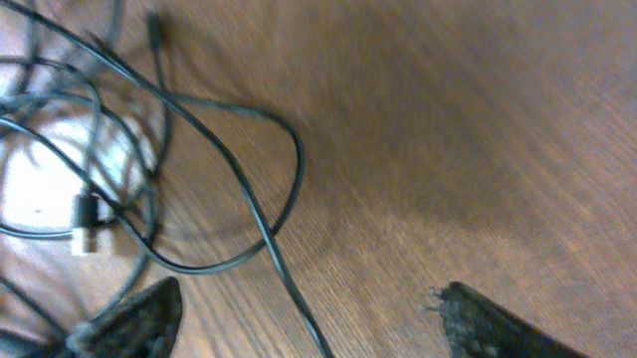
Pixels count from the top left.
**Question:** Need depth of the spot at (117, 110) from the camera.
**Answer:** About 17.9 centimetres

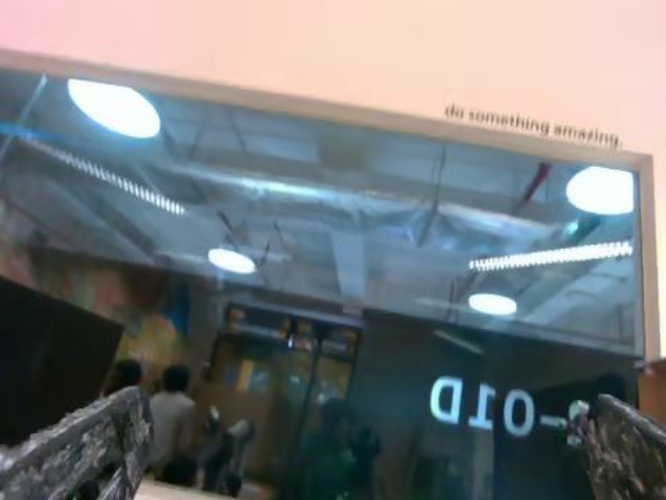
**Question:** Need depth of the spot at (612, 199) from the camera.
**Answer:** About 112.2 centimetres

